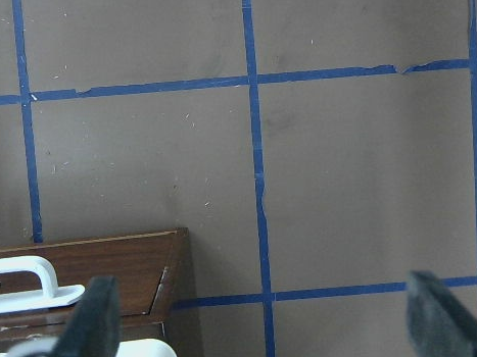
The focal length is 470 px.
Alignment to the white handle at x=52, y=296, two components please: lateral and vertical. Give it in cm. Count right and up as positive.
[-15.2, -11.2]

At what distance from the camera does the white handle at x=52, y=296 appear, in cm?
38.2

